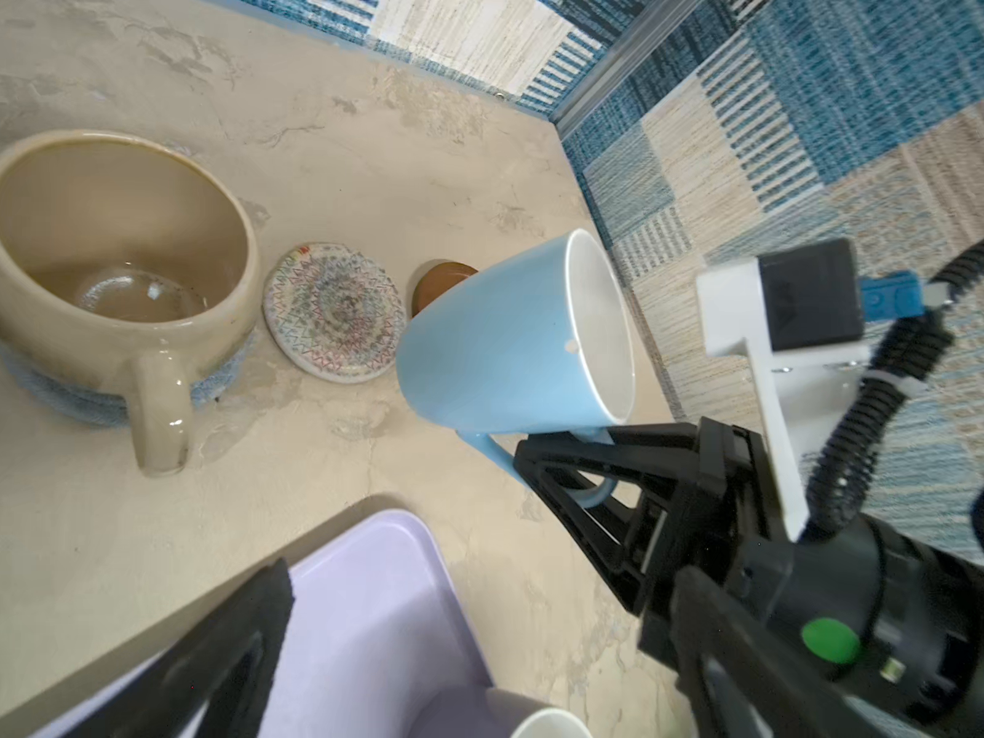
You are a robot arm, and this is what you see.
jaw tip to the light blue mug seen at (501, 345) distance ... 9cm
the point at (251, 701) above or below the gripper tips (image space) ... Below
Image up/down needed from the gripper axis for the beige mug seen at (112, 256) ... Up
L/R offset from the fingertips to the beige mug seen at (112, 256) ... Left 19cm
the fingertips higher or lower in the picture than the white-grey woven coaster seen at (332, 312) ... Lower
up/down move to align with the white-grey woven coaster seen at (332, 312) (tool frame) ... Down 2cm
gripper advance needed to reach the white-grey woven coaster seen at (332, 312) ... 23cm
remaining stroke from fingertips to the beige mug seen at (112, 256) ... 16cm
